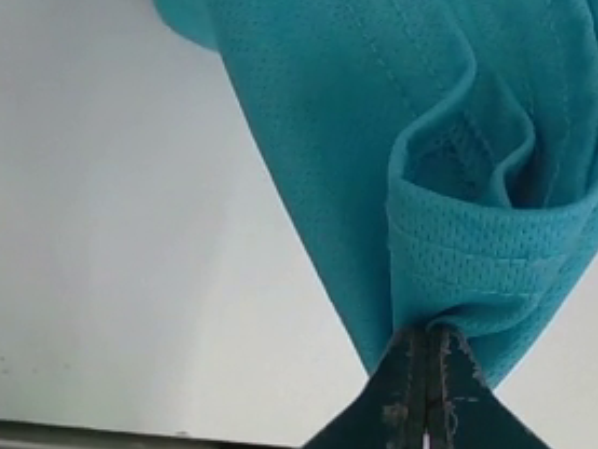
Which is at less depth: the spot at (14, 37) or the spot at (245, 443)?
Options: the spot at (14, 37) | the spot at (245, 443)
Answer: the spot at (14, 37)
How far does the camera sit from the spot at (540, 208)?
Options: 15.4 centimetres | 28.0 centimetres
Answer: 15.4 centimetres
What distance is the spot at (389, 275) from the camera at?
Options: 24.7 centimetres | 14.9 centimetres
Answer: 14.9 centimetres
Estimate the distance from the camera to the spot at (98, 39).
Options: 13.2 centimetres | 103.0 centimetres | 26.2 centimetres | 51.9 centimetres
Answer: 26.2 centimetres
